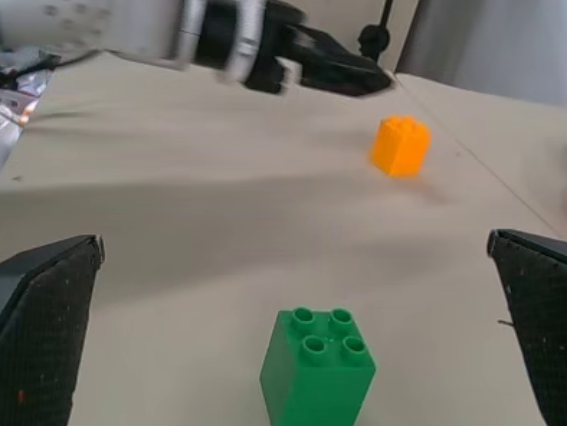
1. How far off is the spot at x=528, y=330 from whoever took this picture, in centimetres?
9 cm.
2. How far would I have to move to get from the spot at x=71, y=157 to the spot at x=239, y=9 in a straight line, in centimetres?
15 cm.
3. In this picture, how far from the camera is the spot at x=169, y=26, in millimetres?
342 mm.
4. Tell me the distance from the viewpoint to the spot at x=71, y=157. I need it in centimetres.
38 cm.
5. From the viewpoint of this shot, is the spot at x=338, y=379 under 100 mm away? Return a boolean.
False
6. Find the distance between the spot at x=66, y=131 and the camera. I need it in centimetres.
41 cm.
